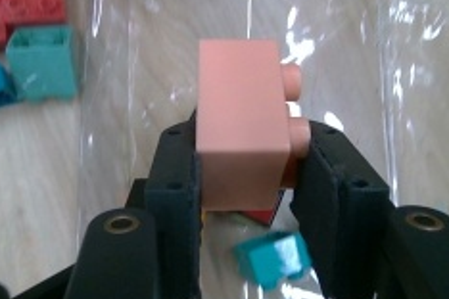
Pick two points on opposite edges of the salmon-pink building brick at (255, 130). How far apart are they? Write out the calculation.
True size ≈ 2.4 cm
Edges: (196, 130), (309, 130)
Size in pixels = 309 - 196 = 113 px
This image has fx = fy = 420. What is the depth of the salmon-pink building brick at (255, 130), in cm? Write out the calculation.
Distance from the camera = focal length · true size / size in pixels = 420 · 2.4 / 113 = 8.9 cm
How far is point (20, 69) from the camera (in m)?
0.219
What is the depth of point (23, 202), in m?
0.232
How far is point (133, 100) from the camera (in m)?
0.251
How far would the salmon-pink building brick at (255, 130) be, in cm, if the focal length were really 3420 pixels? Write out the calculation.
Distance from the camera = focal length · true size / size in pixels = 3420 · 2.4 / 113 = 72.6 cm
